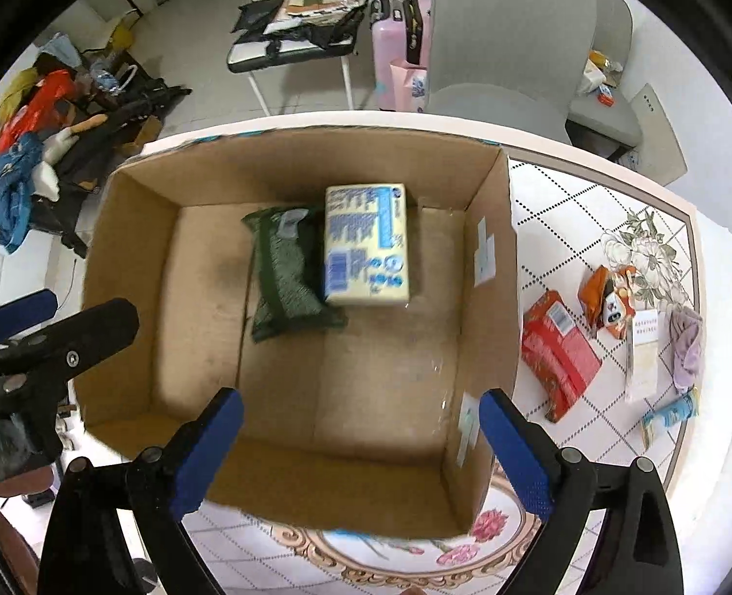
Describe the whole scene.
An open cardboard box sits on a table with a patterned cover, holding a dark green packet and a yellow-and-blue pack. More small items, including a red packet, lie on the table to the right of the box, and black gripper arms with blue pads reach in from the bottom. Behind the table are grey chairs, something pink and a cluttered pile of belongings.

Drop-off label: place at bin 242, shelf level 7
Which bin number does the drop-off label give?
The label gives bin 242.

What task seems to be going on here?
Packing items into a box

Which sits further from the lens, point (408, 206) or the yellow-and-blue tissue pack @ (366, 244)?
Point (408, 206)

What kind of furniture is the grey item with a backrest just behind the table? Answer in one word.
Chair

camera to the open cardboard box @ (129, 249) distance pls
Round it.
0.22 meters

